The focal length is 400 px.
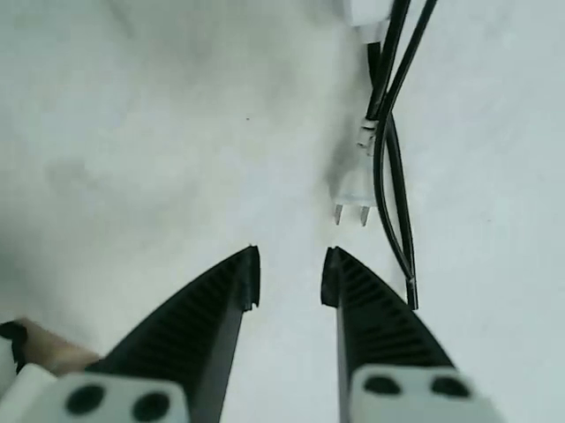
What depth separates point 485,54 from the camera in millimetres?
163

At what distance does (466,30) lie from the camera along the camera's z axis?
0.159 m

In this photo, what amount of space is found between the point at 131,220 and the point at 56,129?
1.92 inches

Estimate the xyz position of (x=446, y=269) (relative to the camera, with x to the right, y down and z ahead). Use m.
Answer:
(0.079, 0.030, 0.205)

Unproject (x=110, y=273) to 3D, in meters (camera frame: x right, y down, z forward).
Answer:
(-0.089, 0.030, 0.196)

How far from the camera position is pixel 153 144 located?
172 millimetres

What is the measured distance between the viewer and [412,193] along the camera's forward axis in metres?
0.187

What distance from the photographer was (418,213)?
192mm

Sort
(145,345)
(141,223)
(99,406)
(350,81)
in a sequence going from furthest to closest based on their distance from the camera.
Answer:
(141,223), (350,81), (145,345), (99,406)

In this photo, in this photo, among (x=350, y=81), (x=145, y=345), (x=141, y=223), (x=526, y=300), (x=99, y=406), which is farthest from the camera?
(x=526, y=300)

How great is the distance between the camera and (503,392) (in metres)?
0.245

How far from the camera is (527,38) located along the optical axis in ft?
0.530

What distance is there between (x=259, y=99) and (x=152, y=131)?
0.156 ft

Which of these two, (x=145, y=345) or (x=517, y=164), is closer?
(x=145, y=345)

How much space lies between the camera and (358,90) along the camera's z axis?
16.7 cm

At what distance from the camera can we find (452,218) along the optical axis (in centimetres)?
19.4

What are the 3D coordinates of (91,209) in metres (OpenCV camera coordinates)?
(-0.091, -0.001, 0.182)

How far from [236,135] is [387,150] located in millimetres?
67

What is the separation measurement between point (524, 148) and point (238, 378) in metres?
0.189

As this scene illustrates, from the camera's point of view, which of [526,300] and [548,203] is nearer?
[548,203]

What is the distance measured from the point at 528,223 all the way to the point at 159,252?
7.14 inches

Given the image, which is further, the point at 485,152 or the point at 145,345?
the point at 485,152

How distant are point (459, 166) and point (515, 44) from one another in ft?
0.177
